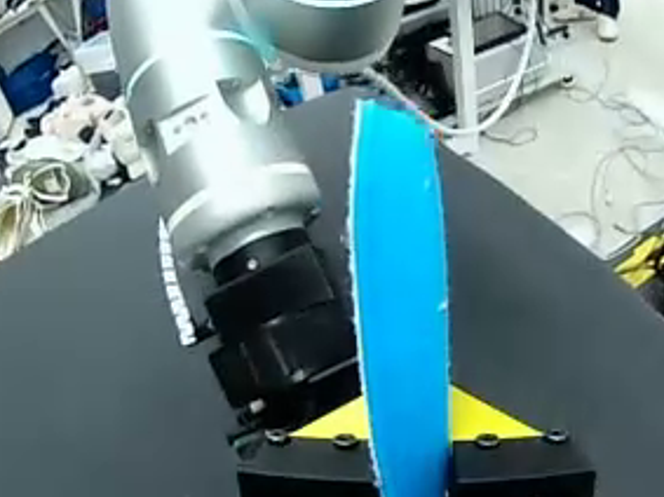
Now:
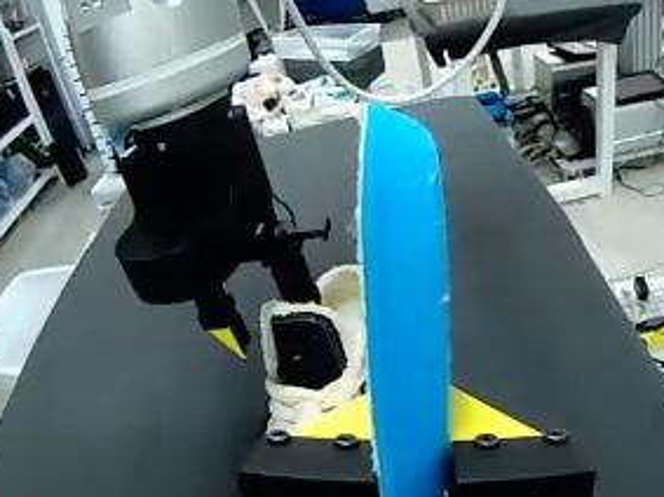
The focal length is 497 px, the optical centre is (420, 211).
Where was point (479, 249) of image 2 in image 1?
[522, 345]
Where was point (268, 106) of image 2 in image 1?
[85, 137]
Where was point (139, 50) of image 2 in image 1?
moved
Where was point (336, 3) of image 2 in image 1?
out of view
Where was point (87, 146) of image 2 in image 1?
out of view
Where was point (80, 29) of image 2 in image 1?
moved
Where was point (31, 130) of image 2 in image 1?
out of view
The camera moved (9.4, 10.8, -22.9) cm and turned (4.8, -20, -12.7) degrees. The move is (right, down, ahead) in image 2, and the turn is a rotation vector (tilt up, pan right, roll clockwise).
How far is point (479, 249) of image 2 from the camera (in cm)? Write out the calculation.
Match in image 1: (522, 345)
Lens distortion: small
Corrected for the turn = (522, 345) rotated by (-4.8, 20, 12.7) degrees = (685, 457)
Disparity in y = 457 − 249 = 208 px
Pixels from centre = 457 − 211 = 246 px
Depth = (focal length × move down − pixels from centre × move ahead) / disparity = (497 × 10.8 − 246 × (-22.9)) / 208 = (5367.6 − (-5633.4)) / 208 = 11001 / 208 = 52.9 cm
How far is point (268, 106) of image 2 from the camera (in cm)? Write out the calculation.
Match in image 1: (85, 137)
Lens distortion: too large to triangulate
Estimated depth ≈ 154.8 cm
